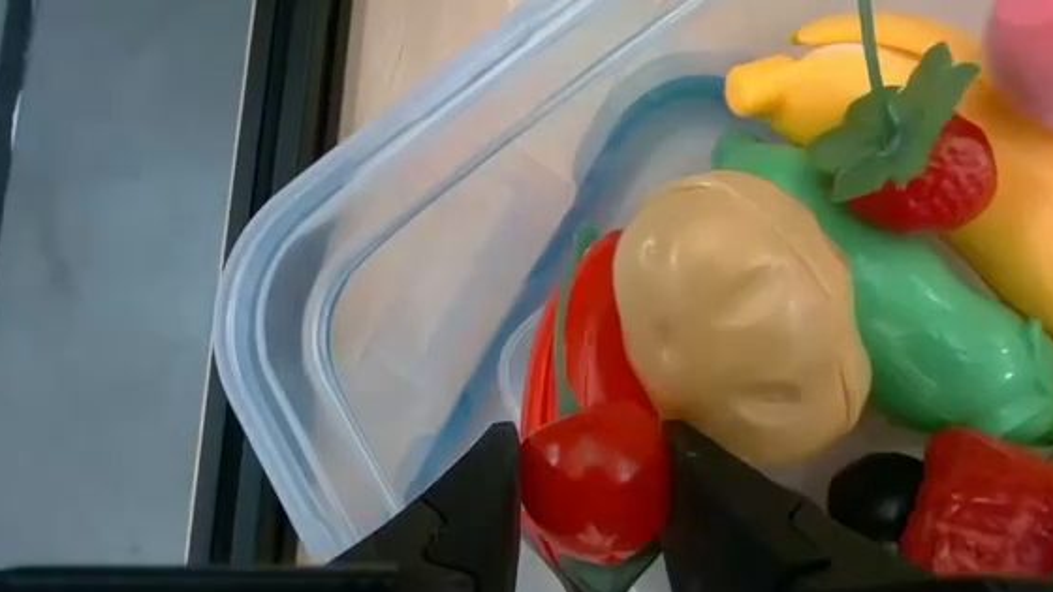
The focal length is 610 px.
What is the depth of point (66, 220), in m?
1.118
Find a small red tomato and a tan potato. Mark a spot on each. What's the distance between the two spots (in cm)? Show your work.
Small red tomato: pixel (595, 457), depth ≈ 8.9 cm
Tan potato: pixel (732, 284), depth ≈ 9.4 cm
Gap across the image ≈ 3.4 cm
Depth gap = 9.4 - 8.9 = 0.5 cm
Straight-line distance = sqrt(gap across the image^2 + depth gap^2) = sqrt(3.4^2 + 0.5^2) = 3.4 cm
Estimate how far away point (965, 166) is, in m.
0.103
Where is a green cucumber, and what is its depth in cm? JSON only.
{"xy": [971, 367], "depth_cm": 10.7}
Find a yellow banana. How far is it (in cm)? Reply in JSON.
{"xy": [1046, 245], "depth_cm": 11.0}
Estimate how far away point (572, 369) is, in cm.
11.3
